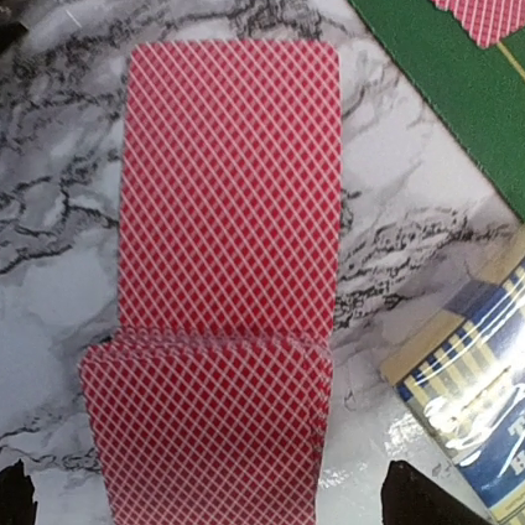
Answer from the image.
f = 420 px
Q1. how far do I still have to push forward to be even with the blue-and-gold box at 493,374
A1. The blue-and-gold box at 493,374: 8 millimetres.

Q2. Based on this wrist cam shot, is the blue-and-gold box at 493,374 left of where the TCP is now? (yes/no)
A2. No.

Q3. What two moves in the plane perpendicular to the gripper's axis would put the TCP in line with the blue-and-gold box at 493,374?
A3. It's 75 millimetres right and 27 millimetres up.

